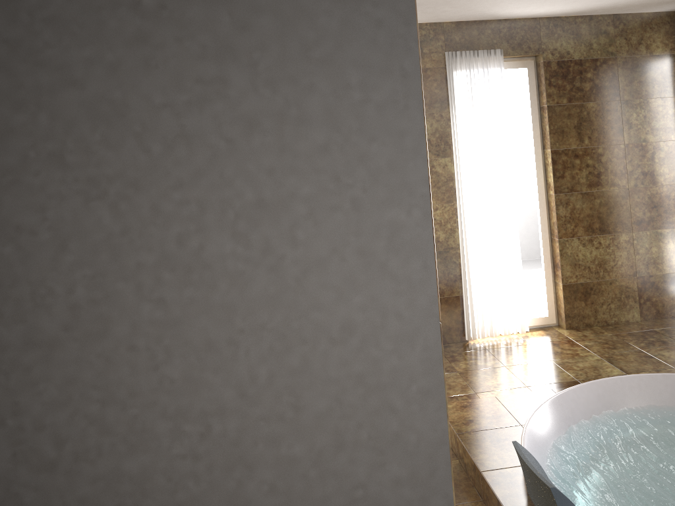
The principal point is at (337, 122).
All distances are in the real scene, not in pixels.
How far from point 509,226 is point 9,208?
4.38m

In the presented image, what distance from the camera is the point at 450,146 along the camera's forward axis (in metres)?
4.46

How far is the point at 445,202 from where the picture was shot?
14.6 ft

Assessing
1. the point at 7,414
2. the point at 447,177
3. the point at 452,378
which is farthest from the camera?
the point at 447,177

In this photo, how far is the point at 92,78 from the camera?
0.50 metres

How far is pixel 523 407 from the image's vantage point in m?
3.04

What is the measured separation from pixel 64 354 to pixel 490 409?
10.1 ft

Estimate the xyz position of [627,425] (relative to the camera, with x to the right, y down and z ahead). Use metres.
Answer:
(1.45, 1.52, 2.86)

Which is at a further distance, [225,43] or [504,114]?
[504,114]

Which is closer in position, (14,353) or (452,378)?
(14,353)

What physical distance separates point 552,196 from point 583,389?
1792mm

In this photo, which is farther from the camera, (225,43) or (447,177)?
(447,177)

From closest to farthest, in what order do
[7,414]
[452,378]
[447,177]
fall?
1. [7,414]
2. [452,378]
3. [447,177]

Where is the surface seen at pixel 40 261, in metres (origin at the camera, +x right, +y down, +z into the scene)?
(-0.25, 0.12, 0.48)

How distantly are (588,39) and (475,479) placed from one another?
3.40 m

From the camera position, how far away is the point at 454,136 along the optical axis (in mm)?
4429

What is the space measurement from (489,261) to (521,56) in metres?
1.67

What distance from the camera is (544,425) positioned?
278cm

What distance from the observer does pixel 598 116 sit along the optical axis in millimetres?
4619

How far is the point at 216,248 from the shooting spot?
1.64 feet

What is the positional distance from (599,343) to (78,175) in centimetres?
454

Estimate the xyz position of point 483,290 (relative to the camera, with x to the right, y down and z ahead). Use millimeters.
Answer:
(1125, 1302, 4390)

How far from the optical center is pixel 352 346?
51 centimetres
